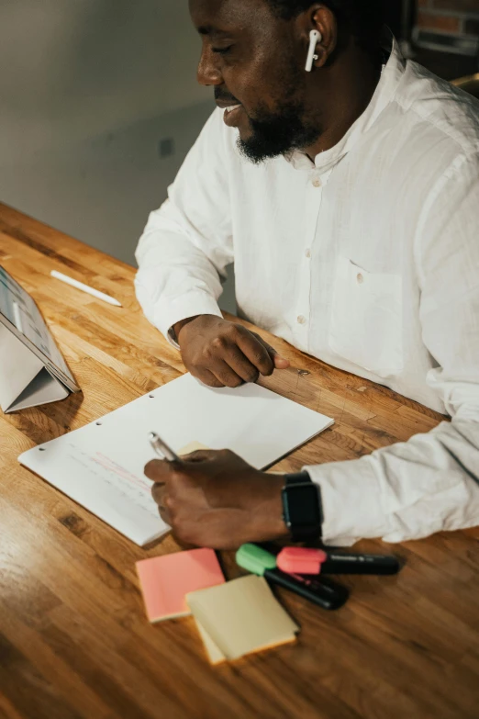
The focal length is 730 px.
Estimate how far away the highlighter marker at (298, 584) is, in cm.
77.9
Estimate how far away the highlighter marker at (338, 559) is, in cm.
79.0
